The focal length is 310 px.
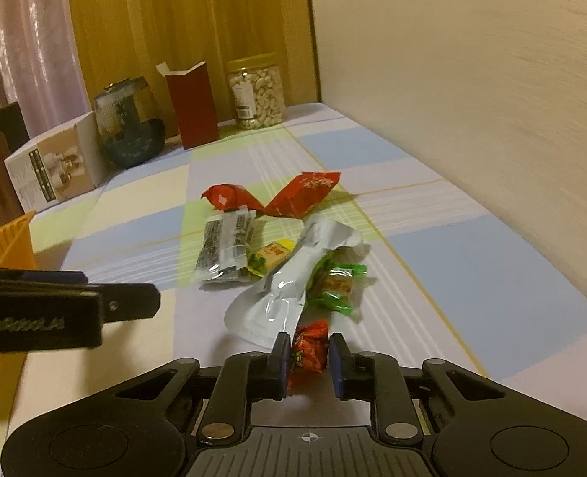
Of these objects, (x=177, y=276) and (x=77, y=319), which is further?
(x=177, y=276)

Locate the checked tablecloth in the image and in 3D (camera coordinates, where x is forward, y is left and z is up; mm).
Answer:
(457, 269), at (210, -122, -21)

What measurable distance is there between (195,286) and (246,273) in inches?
1.76

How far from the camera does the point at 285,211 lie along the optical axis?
0.289m

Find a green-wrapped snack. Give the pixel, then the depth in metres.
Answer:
(338, 288), 0.201 metres

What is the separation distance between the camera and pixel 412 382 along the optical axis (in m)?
0.078

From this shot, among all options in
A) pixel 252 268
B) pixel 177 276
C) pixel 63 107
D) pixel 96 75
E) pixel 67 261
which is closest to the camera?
pixel 252 268

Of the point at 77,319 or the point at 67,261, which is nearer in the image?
the point at 77,319

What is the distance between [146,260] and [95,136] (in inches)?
15.73

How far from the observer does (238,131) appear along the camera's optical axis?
0.566 meters

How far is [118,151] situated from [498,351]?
2.013ft

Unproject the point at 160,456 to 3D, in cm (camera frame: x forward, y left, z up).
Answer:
(4.4, 2.5, -3.9)

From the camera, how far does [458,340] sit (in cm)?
16.3

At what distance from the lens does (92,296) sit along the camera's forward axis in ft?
0.335

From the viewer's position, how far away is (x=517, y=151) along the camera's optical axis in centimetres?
21.2

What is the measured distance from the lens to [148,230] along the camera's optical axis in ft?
1.066

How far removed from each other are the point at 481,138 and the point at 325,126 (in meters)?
0.307

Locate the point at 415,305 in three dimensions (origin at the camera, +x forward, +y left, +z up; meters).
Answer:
(0.191, -0.080, -0.043)

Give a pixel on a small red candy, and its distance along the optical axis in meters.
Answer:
(309, 349), 0.131 meters

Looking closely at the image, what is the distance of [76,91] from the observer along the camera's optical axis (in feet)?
3.696

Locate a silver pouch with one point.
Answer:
(287,283)
